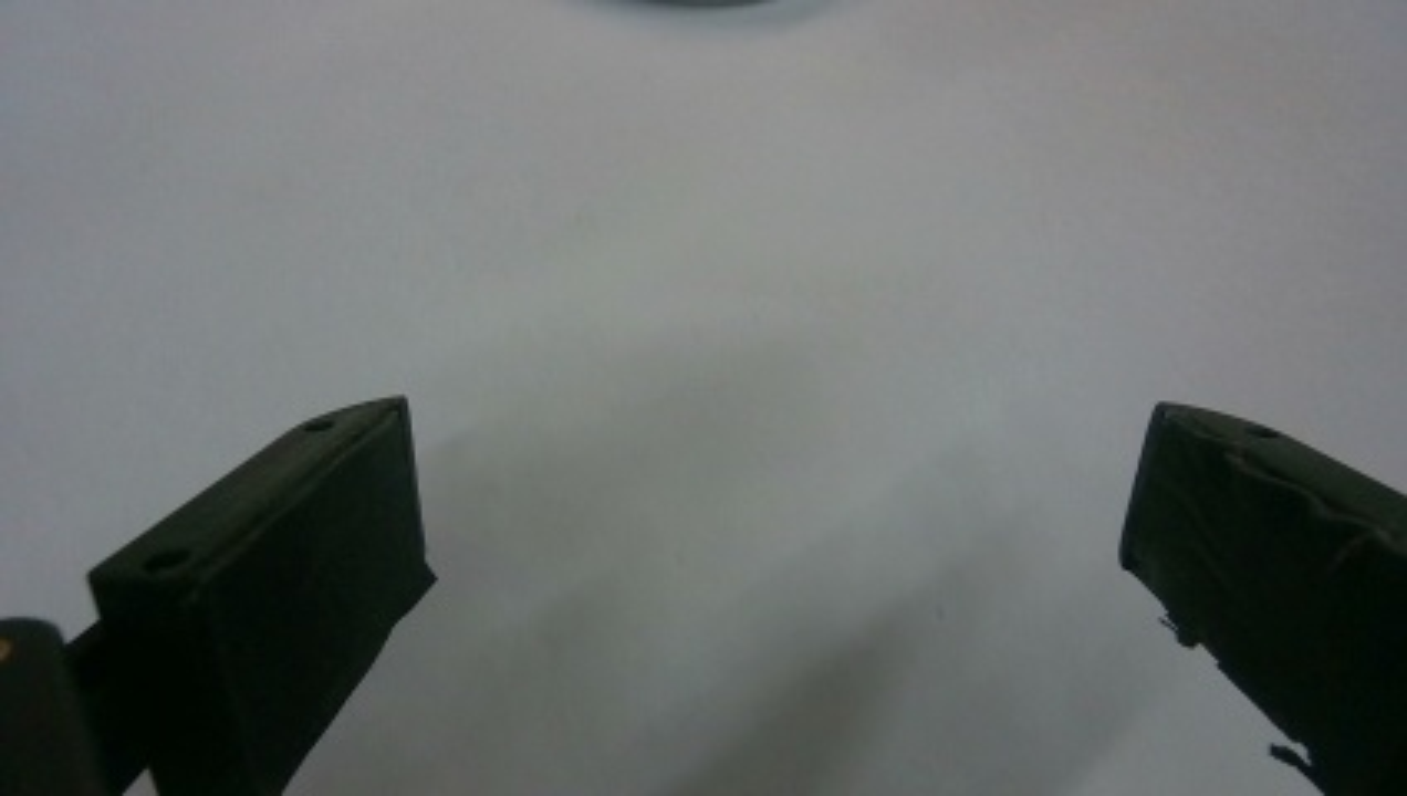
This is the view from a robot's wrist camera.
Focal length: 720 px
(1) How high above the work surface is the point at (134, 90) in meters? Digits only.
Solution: 0.000
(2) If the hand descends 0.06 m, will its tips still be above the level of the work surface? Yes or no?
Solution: no
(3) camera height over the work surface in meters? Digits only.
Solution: 0.131
